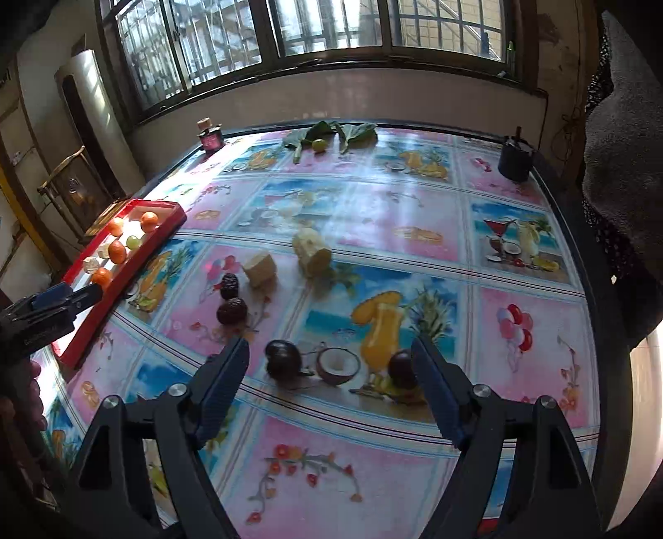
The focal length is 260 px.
| depth reading for the dark cup seen at (515, 160) (m) | 0.29 |
| straight-line distance the dark cup seen at (515, 160) to the tray seen at (166, 230) (m) | 0.54 |
| the tray seen at (166, 230) camera depth (m) | 0.31 |
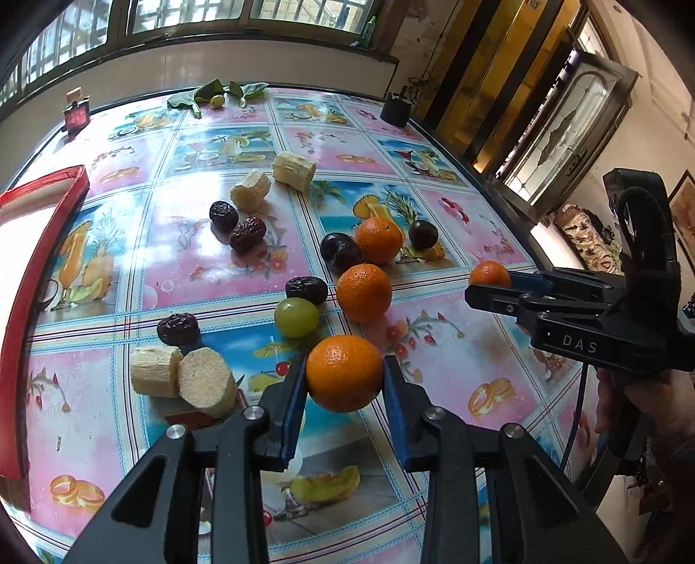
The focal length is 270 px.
| depth reading for the green grape seen at (296, 317) (m) | 0.15 |
| straight-line distance the spot at pixel (372, 342) to the green grape seen at (296, 317) (m) | 0.06 |
| the spot at pixel (336, 195) camera depth (m) | 0.25 |
